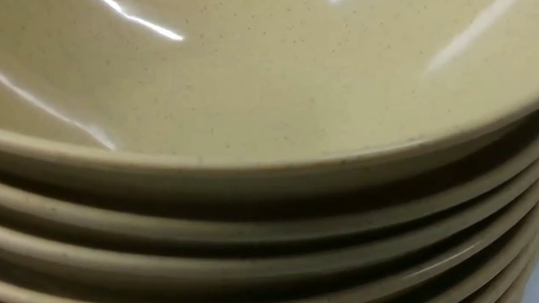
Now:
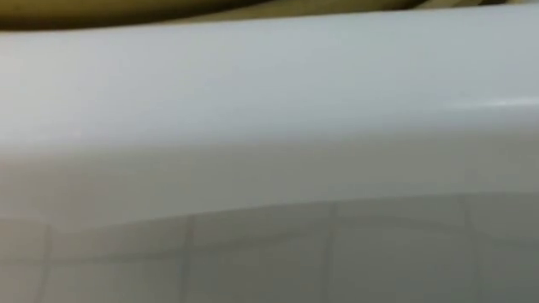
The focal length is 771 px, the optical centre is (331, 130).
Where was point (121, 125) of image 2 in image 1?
out of view
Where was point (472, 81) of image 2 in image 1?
out of view
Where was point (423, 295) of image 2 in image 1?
out of view
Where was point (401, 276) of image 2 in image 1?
out of view
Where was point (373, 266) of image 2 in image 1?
out of view
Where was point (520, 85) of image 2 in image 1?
out of view
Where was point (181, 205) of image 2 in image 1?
out of view
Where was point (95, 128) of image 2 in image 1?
out of view
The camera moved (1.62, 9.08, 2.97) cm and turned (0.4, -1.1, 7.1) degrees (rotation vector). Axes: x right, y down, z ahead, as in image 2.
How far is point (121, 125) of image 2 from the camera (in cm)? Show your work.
Same point in image 1: out of view, so can't triangulate
Estimated depth ≈ 12.1 cm
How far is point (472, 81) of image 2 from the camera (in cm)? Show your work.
Same point in image 1: out of view, so can't triangulate
Estimated depth ≈ 12.2 cm
